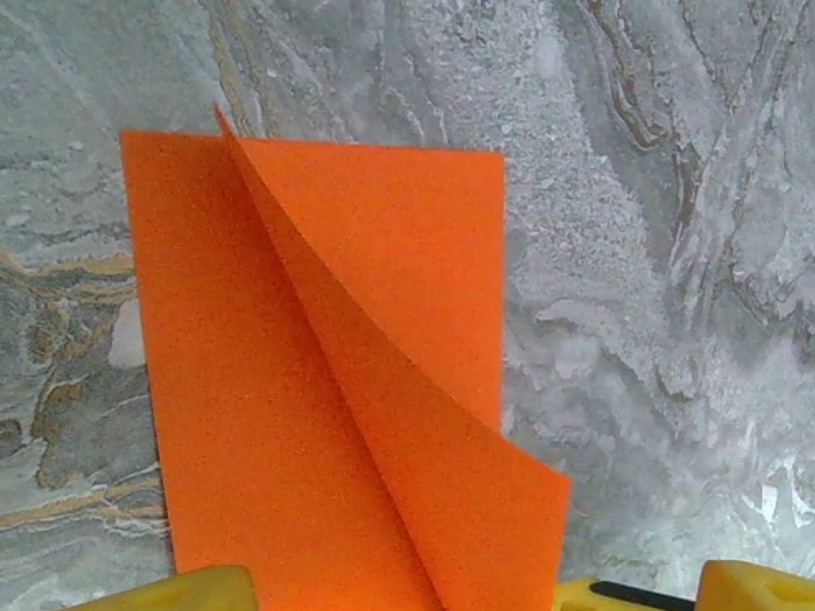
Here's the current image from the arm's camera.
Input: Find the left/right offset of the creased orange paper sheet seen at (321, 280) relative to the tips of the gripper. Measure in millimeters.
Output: 30 mm to the left
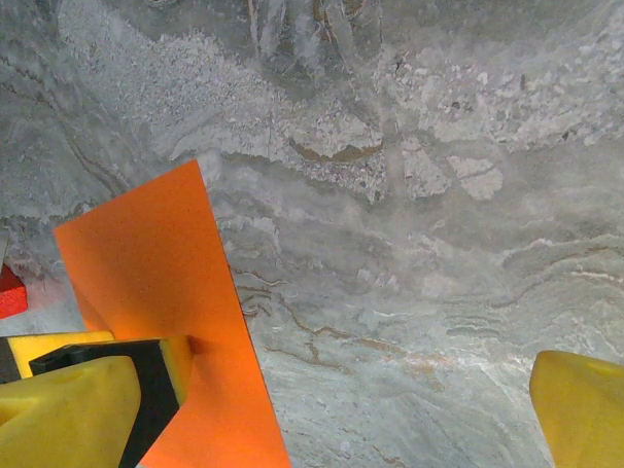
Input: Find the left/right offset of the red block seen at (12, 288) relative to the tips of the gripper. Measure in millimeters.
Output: 299 mm to the left
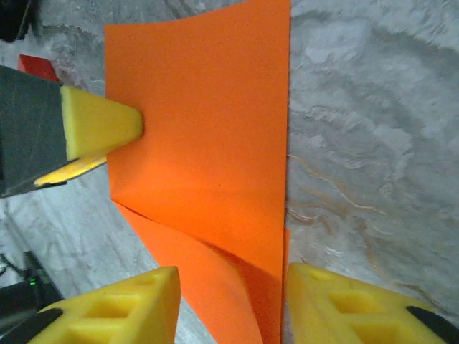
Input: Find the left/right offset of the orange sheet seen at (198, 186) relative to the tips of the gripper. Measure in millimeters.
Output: 18 mm to the left
